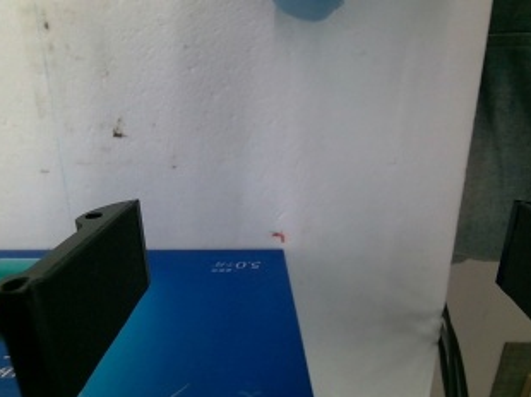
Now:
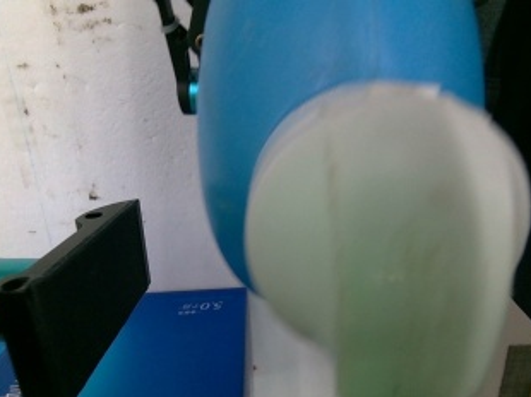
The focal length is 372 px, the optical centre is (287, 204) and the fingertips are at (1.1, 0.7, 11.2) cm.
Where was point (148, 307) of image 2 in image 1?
[175, 265]
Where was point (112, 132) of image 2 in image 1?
[145, 58]
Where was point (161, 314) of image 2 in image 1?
[191, 272]
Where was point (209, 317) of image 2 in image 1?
[247, 278]
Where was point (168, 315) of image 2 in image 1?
[199, 275]
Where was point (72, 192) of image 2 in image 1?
[94, 127]
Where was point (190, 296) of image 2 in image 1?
[224, 255]
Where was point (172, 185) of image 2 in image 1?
[209, 126]
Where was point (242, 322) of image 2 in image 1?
[284, 285]
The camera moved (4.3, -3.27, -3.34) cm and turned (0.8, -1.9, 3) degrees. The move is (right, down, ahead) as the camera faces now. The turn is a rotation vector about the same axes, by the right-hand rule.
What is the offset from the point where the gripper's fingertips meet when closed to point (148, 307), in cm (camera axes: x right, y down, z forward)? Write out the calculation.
Same point in image 1: (175, 265)
Lens distortion: small
Without the rotation = (175, 265) rotated by (-0.8, 1.9, -3) degrees = (192, 275)
Parallax in x = 192 − 148 = 44 px
Pixels from centre = 192 − 287 = -95 px
Depth = (focal length × move right − pixels from centre × move ahead) ÷ parallax = (372 × 4.3 − (-95) × (-3.34)) ÷ 44 = (1599.6 − 317.3) ÷ 44 = 1282.3 ÷ 44 = 29.1 cm
Right of the camera = (x − centre x) × depth ÷ focal length = (148 − 287) × 29.1 ÷ 372 = -10.9 cm
Down from the camera = (y − centre y) × depth ÷ focal length = (307 − 204) × 29.1 ÷ 372 = 8.1 cm
Offset = (right, down, depth) − fingertips = (-10.9, 8.1, 29.1) − (1.1, 0.7, 11.2) = (-12.0, 7.4, 17.9) cm
Is that point where the fingertips would close? no
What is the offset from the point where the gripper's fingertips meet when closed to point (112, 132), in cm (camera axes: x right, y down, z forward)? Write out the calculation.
Same point in image 1: (145, 58)
Lens distortion: small
Without the rotation = (145, 58) rotated by (-0.8, 1.9, -3) degrees = (153, 73)
Parallax in y = 73 − 132 = -59 px
Pixels from centre = 73 − 204 = -131 px
Depth = (focal length × move down − pixels from centre × move ahead) ÷ parallax = (372 × (-3.27) − (-131) × (-3.34)) ÷ (-59) = (-1216.44 − 437.54) ÷ (-59) = -1653.98 ÷ (-59) = 28.0 cm
Right of the camera ≈ -13.4 cm
Down from the camera ≈ -5.5 cm
Offset = (right, down, depth) − fingertips = (-13.4, -5.5, 28.0) − (1.1, 0.7, 11.2) = (-14.5, -6.2, 16.8) cm
Is that point where the fingertips would close? no
